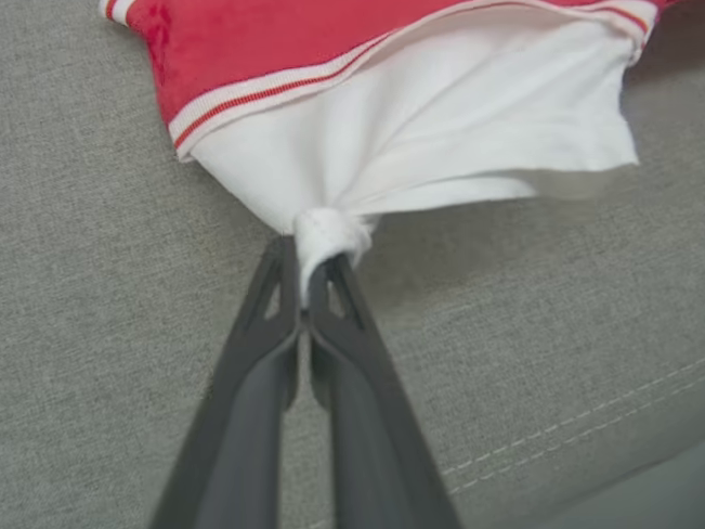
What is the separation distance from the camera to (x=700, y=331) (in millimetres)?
209

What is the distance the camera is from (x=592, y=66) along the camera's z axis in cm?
15.3

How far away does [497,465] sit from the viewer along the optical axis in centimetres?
18.5

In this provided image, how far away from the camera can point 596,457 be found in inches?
7.66

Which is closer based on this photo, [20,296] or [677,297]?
[20,296]

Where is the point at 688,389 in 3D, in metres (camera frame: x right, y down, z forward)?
(0.119, 0.044, 0.207)

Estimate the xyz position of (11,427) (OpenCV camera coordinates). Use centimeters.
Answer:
(-10.7, 5.2, 15.8)

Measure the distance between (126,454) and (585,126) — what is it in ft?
0.537

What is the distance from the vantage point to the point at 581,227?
20.8 centimetres

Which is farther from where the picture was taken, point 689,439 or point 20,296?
point 689,439

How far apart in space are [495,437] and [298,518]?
69 millimetres

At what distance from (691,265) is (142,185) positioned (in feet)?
0.678

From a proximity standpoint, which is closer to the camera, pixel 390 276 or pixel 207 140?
pixel 207 140

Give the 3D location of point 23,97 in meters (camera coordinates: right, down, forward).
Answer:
(-0.131, -0.066, 0.190)

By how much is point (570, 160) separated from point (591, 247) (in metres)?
0.080

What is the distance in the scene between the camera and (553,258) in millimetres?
203

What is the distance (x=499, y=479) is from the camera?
0.185m

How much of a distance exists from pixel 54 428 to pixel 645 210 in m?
0.224

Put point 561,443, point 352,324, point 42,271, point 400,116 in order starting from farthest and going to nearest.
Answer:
1. point 561,443
2. point 42,271
3. point 400,116
4. point 352,324

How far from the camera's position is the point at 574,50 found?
0.155 meters

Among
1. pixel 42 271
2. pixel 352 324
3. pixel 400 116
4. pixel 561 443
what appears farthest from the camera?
pixel 561 443

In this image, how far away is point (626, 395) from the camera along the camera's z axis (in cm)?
19.9

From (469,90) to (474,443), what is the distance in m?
0.113
